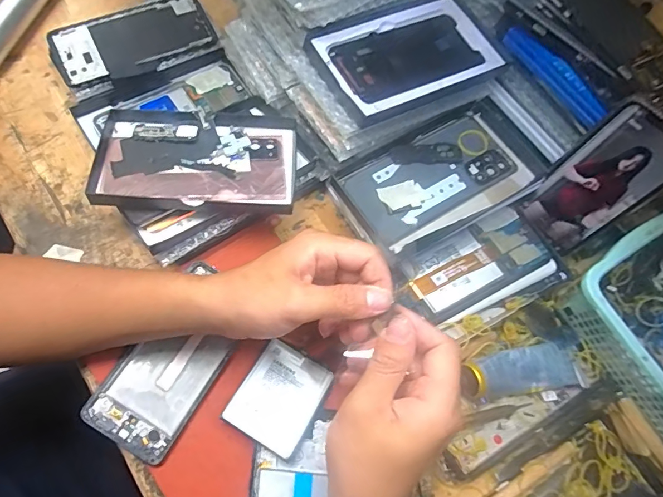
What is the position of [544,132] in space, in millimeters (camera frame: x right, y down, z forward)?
(203, -111, 471)

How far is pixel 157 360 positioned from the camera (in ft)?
1.144

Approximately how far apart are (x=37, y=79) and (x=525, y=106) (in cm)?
49.8

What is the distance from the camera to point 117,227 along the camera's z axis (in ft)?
1.296

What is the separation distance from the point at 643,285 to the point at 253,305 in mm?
382

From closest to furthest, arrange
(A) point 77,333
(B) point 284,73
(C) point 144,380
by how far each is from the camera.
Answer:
(A) point 77,333
(C) point 144,380
(B) point 284,73

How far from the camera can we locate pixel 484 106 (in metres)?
0.512

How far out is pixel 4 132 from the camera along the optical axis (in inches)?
15.78

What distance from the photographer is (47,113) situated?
427 millimetres

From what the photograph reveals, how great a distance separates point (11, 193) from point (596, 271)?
20.58 inches

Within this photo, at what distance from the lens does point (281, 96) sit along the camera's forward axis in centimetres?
43.8

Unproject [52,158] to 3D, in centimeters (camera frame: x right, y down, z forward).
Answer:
(-27.4, -8.9, 40.6)

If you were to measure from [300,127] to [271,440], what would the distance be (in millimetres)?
285

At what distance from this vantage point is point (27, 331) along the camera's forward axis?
0.934 ft

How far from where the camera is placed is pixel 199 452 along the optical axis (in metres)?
0.329

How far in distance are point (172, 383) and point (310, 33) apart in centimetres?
31.8

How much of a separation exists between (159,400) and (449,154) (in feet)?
1.097

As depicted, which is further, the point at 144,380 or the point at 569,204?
the point at 569,204

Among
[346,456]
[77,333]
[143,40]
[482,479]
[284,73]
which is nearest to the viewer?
[346,456]

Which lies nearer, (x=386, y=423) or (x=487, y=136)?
(x=386, y=423)

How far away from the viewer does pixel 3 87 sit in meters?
0.424

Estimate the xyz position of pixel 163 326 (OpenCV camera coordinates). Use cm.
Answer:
(-12.3, 5.7, 30.5)
